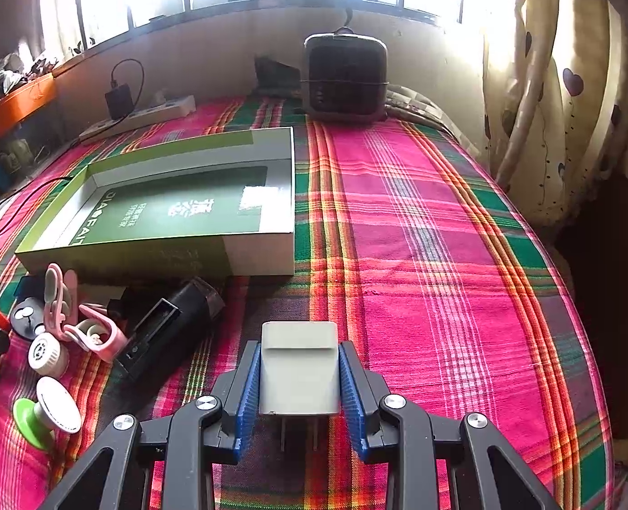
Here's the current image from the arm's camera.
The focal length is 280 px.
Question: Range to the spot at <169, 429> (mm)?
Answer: 57 millimeters

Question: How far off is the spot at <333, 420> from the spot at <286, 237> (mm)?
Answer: 94 millimeters

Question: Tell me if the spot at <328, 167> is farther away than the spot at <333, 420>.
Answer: Yes

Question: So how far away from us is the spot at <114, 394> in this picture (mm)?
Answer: 107 millimeters

